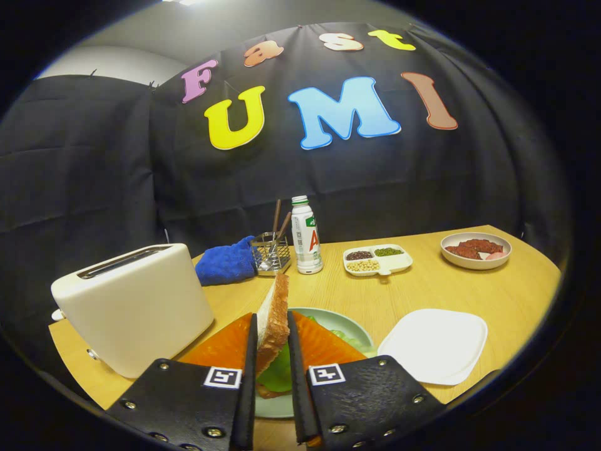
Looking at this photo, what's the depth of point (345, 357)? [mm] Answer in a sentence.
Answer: The camera's distance to point (345, 357) comes out to 77mm.
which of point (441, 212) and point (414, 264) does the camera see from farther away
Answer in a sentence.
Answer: Of the pair point (441, 212) and point (414, 264), the one farther out is point (441, 212).
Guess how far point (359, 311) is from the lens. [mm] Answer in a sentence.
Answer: The camera is separated from point (359, 311) by 297mm.
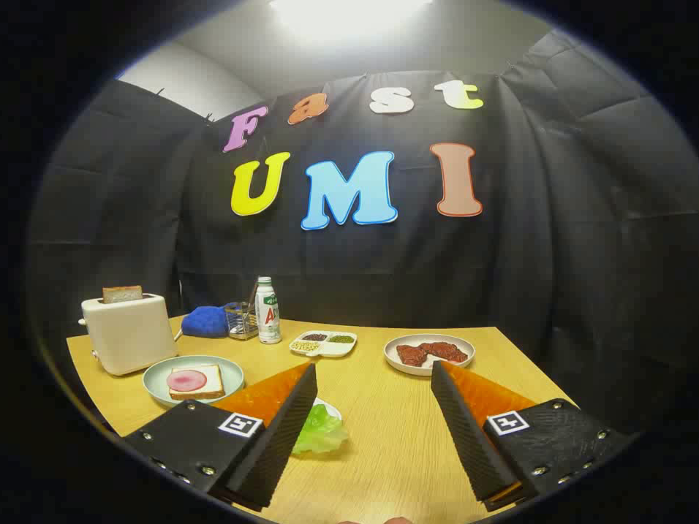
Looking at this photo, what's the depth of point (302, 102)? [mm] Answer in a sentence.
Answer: The camera's distance to point (302, 102) comes out to 944mm.
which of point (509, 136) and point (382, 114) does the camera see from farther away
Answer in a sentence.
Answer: Of the pair point (509, 136) and point (382, 114), the one farther out is point (382, 114).
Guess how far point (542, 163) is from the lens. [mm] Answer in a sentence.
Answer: The camera is separated from point (542, 163) by 582mm.
